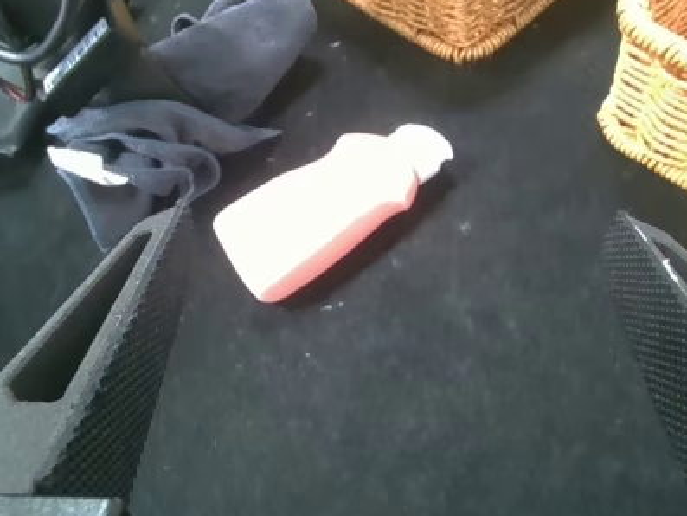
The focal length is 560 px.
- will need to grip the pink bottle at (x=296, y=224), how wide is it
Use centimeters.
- 4.4 cm
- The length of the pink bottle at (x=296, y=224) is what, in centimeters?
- 11.6 cm
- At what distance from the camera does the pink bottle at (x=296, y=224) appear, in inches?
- 10.0 in
